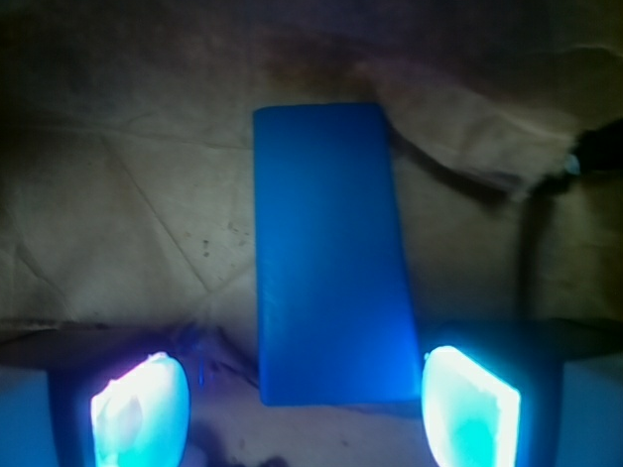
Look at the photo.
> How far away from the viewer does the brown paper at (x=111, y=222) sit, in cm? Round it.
8
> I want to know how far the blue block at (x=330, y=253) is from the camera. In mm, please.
65
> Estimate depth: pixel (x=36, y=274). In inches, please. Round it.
3
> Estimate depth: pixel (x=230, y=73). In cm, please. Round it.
8
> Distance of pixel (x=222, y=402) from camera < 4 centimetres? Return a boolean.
false
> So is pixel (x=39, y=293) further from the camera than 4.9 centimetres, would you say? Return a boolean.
true
